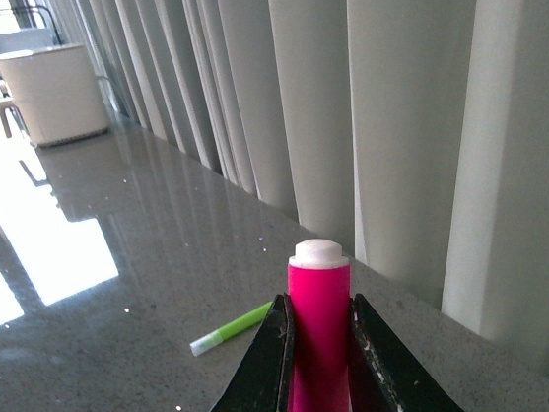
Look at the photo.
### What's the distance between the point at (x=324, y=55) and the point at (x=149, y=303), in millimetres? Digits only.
410

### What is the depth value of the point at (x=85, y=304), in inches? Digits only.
22.8

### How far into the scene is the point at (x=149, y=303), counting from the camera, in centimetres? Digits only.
56.1

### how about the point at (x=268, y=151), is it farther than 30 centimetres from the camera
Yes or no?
Yes.

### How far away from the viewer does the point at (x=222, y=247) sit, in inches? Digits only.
26.4

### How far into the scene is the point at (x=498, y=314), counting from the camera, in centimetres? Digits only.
41.6

